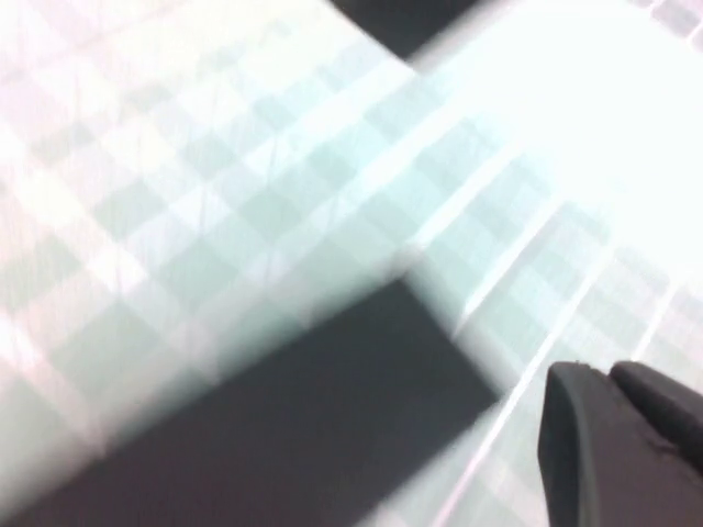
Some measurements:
closer to camera (the point at (599, 148) vs the point at (435, 448)):
the point at (435, 448)
the point at (246, 43)-the point at (135, 254) closer to camera:
the point at (135, 254)
the point at (430, 195)/the point at (365, 474) closer to camera:
the point at (365, 474)
camera range to the point at (289, 167):
0.35 metres
spatial distance the point at (599, 148) to the point at (435, 448):
0.27 metres
